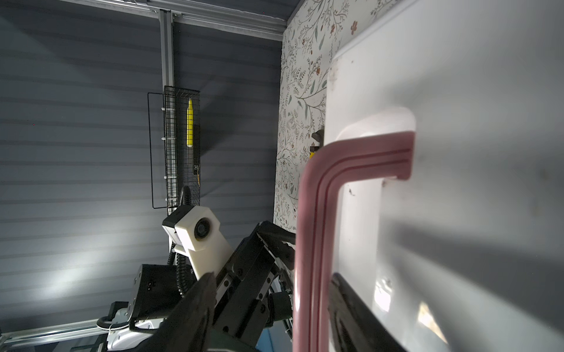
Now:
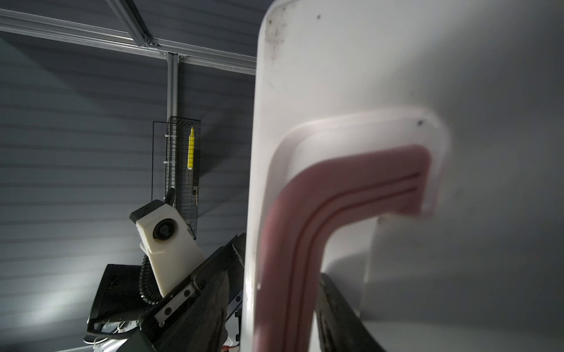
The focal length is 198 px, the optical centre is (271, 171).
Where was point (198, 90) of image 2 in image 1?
[196, 55]
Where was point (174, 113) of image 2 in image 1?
[170, 83]
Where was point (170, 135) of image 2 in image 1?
[167, 109]
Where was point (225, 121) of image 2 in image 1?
[228, 92]
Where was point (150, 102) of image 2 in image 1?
[143, 70]
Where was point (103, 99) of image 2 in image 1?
[91, 67]
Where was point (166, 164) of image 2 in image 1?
[165, 140]
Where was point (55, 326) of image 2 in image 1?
[68, 300]
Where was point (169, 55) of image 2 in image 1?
[161, 12]
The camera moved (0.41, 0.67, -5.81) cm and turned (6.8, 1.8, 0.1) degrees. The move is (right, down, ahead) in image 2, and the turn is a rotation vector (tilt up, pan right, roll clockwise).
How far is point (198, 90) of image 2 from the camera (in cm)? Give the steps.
In image 1: (196, 55)
Lens distortion: small, but non-square pixels can throw off triangulation
Depth by eye ≈ 74.4 cm
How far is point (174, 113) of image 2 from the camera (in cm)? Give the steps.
In image 1: (170, 83)
Lens distortion: small
With the camera's turn undone = (170, 83) rotated by (-6.8, -1.8, -0.1) degrees = (167, 109)
Disparity in x = 167 - 174 = -7 px, too small to triangulate
Depth by eye ≈ 70.9 cm
